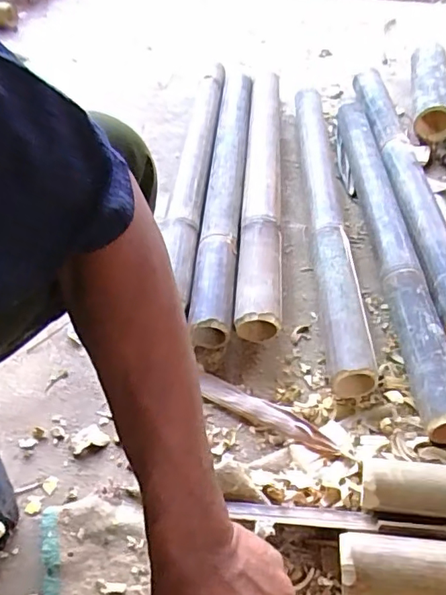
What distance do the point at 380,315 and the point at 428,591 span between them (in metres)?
0.336

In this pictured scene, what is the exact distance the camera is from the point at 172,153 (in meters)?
0.939

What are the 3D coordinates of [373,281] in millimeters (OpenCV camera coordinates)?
(210, -23, 717)

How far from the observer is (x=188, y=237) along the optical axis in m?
0.732

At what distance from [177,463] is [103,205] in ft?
0.568

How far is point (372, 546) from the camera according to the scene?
0.456 meters

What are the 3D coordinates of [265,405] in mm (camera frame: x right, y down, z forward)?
(49, 122, 592)

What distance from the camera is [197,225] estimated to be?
74.6cm

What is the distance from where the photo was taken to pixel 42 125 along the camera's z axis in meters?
0.266

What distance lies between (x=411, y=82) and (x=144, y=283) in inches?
35.97

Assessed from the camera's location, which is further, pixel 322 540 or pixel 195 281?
pixel 195 281

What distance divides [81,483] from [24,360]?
18.1 cm

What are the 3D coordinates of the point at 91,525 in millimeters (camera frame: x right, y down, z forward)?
(-128, 222, 525)

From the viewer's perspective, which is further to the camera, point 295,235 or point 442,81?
point 442,81

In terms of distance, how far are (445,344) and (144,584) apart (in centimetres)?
39.7

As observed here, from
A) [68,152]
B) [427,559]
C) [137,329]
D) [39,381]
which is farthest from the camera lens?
[39,381]

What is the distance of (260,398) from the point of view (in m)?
0.601

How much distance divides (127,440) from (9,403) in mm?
319

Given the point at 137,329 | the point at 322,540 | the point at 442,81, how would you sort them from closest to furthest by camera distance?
the point at 137,329
the point at 322,540
the point at 442,81

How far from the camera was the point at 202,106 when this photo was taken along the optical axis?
96.6cm

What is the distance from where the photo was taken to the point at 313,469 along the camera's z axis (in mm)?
541

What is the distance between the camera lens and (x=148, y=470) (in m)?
0.355

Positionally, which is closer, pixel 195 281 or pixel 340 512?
pixel 340 512
